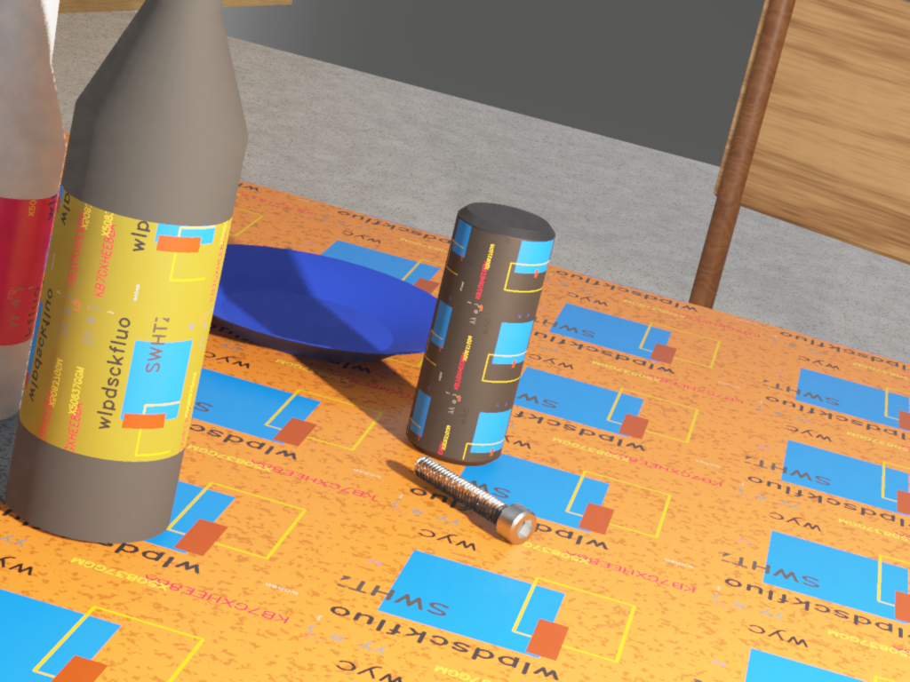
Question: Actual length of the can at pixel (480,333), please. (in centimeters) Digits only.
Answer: 14.0

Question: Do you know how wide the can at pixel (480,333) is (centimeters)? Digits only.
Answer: 5.2

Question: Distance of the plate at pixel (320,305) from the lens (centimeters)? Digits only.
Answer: 140.1

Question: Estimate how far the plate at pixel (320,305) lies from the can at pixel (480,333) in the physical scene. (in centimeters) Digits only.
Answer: 24.8

